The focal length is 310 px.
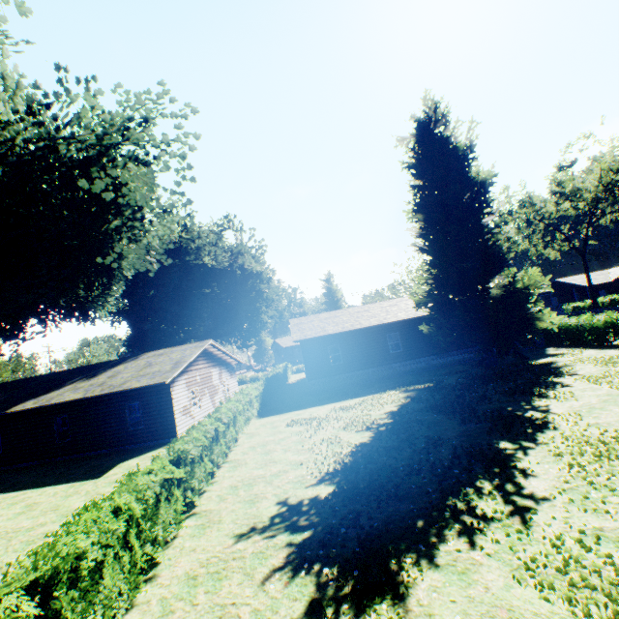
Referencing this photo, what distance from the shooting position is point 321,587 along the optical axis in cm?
527

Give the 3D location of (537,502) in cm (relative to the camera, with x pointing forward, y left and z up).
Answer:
(635, -467, -396)

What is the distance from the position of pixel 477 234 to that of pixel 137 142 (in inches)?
805

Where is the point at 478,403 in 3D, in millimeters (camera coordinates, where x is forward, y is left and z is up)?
(13805, -7528, -4206)

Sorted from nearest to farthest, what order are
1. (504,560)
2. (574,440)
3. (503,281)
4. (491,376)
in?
1. (504,560)
2. (574,440)
3. (491,376)
4. (503,281)

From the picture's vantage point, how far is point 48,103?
11.8 meters

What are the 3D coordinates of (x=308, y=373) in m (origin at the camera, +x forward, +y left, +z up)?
(25.06, 0.12, -5.21)

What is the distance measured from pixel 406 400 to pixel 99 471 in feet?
52.2

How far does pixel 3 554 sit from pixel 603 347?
30910mm

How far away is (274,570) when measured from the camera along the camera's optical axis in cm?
591

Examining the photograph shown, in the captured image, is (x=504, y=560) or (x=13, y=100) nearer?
(x=504, y=560)

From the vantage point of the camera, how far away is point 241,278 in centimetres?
3691

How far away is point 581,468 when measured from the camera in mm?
7168

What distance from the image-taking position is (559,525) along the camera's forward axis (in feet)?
18.4

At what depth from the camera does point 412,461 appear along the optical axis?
368 inches

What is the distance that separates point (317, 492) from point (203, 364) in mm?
16533

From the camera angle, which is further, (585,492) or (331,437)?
(331,437)

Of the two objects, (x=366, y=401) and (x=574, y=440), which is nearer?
(x=574, y=440)

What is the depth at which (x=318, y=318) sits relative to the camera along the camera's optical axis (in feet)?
95.2

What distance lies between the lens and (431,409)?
46.4 ft

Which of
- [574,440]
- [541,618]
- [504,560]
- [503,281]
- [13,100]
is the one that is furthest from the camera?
[503,281]

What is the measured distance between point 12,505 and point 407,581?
16.1m

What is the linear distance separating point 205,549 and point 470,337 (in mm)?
18825
